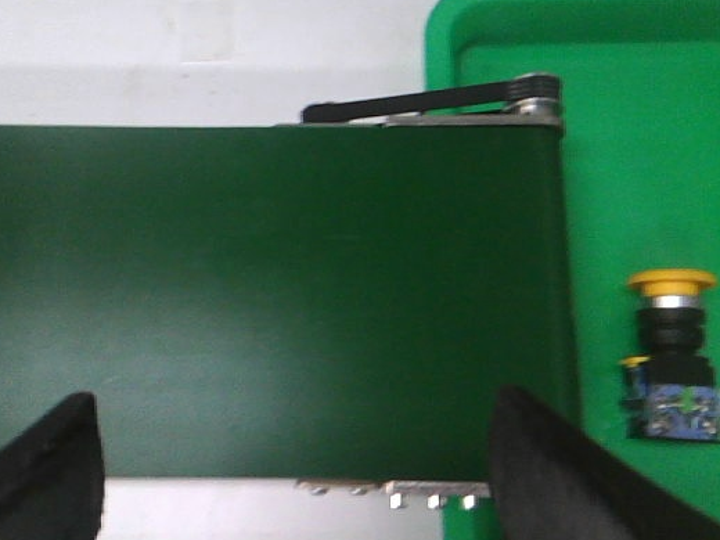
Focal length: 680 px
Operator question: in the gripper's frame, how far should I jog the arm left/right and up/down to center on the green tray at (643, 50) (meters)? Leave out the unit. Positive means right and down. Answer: (0.192, -0.043)
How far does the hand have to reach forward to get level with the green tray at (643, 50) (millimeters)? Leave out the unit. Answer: 311
